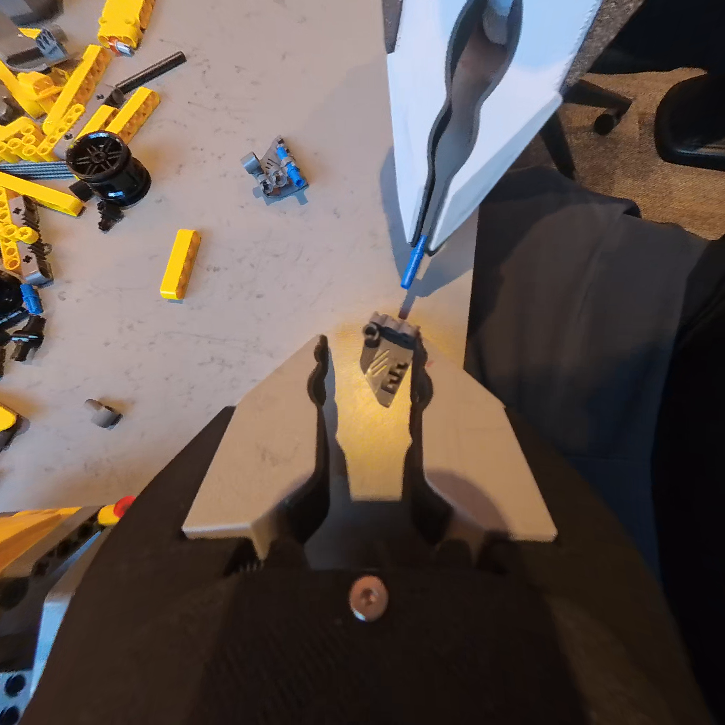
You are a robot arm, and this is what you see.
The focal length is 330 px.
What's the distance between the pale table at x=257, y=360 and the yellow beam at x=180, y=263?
65mm.

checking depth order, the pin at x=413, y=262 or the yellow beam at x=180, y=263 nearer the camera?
The pin.

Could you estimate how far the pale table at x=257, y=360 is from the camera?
162mm.

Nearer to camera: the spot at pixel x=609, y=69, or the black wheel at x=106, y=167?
The black wheel at x=106, y=167.

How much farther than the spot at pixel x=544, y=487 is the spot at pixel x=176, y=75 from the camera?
149mm.

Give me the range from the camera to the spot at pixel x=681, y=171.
984mm.

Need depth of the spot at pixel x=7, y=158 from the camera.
199mm.

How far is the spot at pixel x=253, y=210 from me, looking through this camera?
187mm.

